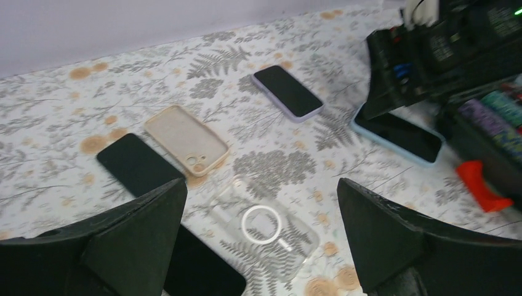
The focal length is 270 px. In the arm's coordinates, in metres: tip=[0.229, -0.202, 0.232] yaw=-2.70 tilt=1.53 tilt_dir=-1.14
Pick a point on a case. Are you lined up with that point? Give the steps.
Case: at (181, 134)
Going straight down, the gripper lands at: (252, 276)
Gap right in the image ≈ -0.123 m
Gap up in the image ≈ 0.220 m
Image right, in the arm's axes = (cos(yaw), sin(yaw)) = (cos(-2.70), sin(-2.70)) = (-0.904, -0.427)
Image up, in the arm's axes = (-sin(yaw), cos(yaw)) = (0.427, -0.904)
Move = gap right * image right + gap up * image up = -0.123 * (-0.904, -0.427) + 0.220 * (0.427, -0.904) = (0.205, -0.146) m
New position = tip + move = (0.229, -0.202) + (0.205, -0.146) = (0.434, -0.348) m
Distance to move = sqrt(0.205^2 + (-0.146)^2) = 0.252 m
Lined up (within 0.02 m)? 0.252 >= 0.02, so no
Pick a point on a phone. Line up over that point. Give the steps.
Phone: at (290, 95)
Going straight down, the gripper lands at: (252, 276)
Gap right in the image ≈ 0.066 m
Gap up in the image ≈ 0.311 m
Image right, in the arm's axes = (cos(yaw), sin(yaw)) = (cos(-2.70), sin(-2.70)) = (-0.904, -0.427)
Image up, in the arm's axes = (-sin(yaw), cos(yaw)) = (0.427, -0.904)
Move = gap right * image right + gap up * image up = 0.066 * (-0.904, -0.427) + 0.311 * (0.427, -0.904) = (0.073, -0.309) m
New position = tip + move = (0.229, -0.202) + (0.073, -0.309) = (0.302, -0.511) m
Distance to move = sqrt(0.073^2 + (-0.309)^2) = 0.318 m
Lined up to begin with (within 0.02 m)? 0.318 >= 0.02, so no
